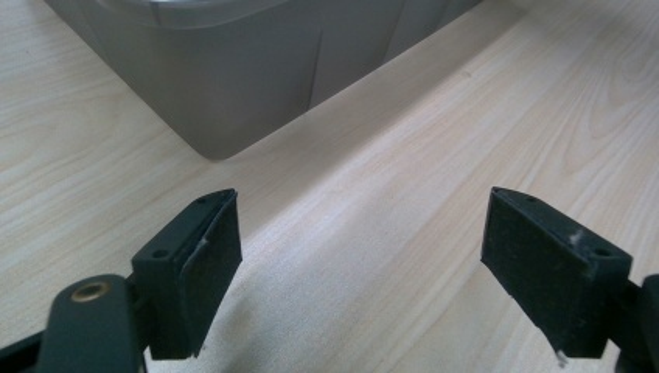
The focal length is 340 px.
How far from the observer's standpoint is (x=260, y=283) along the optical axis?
0.127 metres

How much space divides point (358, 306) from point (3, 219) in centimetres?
13.6

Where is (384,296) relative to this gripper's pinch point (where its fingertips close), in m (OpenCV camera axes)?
(0.012, 0.035, 0.018)

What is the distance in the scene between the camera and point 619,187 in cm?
18.1

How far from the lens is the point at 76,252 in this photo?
0.122m

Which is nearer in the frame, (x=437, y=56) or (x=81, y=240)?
(x=81, y=240)

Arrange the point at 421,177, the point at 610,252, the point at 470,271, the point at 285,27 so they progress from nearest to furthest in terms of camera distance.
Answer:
1. the point at 610,252
2. the point at 285,27
3. the point at 470,271
4. the point at 421,177

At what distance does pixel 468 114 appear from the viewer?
7.64 inches

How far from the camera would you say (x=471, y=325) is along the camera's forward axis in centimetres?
13.0

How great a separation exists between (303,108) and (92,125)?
0.316 feet

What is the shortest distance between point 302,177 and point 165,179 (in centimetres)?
5.8

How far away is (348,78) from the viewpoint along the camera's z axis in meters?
0.181

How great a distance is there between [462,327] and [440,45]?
0.585 feet

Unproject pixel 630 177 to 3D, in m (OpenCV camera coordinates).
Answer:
(0.167, -0.005, 0.186)

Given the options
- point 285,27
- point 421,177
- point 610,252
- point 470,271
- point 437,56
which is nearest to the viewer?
point 610,252

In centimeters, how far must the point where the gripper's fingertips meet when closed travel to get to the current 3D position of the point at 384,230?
3.8

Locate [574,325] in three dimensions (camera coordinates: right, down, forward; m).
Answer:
(0.049, 0.028, 0.067)

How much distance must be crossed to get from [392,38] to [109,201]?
15.8cm

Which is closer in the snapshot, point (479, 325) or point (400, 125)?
point (479, 325)

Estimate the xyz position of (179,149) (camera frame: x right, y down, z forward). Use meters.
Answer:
(-0.068, -0.017, 0.152)

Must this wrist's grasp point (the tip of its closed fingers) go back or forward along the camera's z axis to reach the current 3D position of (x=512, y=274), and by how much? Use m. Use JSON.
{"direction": "back", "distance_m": 0.028}

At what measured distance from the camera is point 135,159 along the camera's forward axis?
14.6 cm

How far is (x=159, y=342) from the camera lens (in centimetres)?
6.6

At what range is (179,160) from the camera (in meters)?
0.149

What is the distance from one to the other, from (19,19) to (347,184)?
7.67 inches

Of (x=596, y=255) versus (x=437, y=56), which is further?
(x=437, y=56)

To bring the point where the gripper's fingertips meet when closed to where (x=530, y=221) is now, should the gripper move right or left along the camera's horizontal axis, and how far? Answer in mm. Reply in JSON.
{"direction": "right", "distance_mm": 37}
